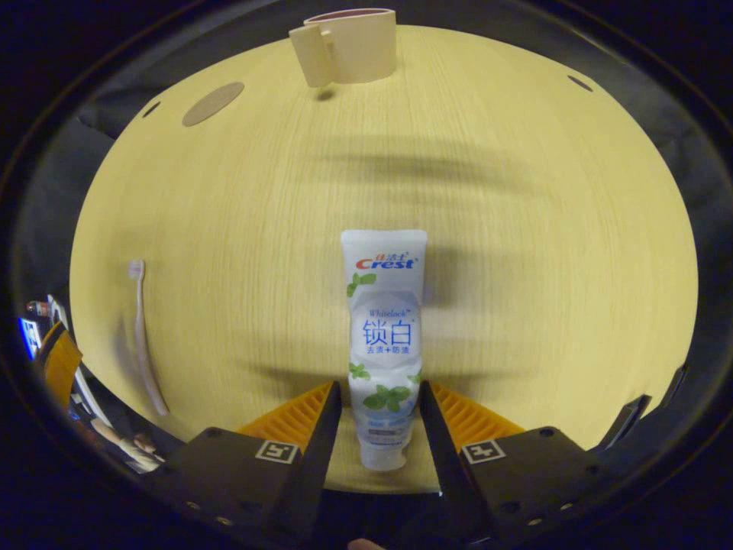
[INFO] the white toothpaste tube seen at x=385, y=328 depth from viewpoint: 111 millimeters
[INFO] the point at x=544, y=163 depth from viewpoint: 135 millimeters
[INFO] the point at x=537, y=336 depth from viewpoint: 124 millimeters
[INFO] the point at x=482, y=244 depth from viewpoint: 134 millimeters
